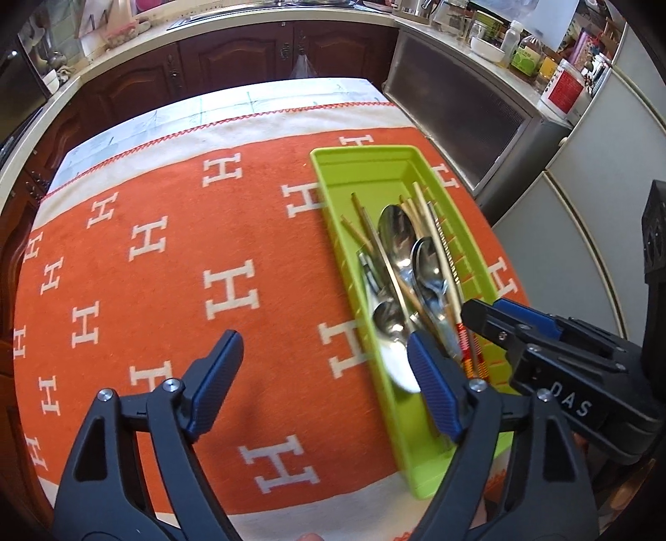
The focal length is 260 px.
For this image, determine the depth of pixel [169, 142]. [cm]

About 28.7 cm.

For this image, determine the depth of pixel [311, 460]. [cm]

About 14.9 cm.

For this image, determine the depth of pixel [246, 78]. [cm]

About 66.4 cm.

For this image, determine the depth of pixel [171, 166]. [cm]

About 26.6 cm.

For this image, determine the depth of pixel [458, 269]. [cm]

About 21.5 cm.

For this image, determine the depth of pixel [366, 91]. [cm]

About 40.0 cm.

